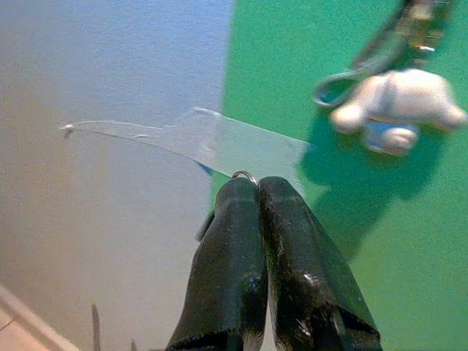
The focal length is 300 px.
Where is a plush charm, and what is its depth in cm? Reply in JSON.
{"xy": [393, 102], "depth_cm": 11.5}
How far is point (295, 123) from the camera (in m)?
0.167
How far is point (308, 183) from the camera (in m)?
0.176
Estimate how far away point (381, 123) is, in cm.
12.4
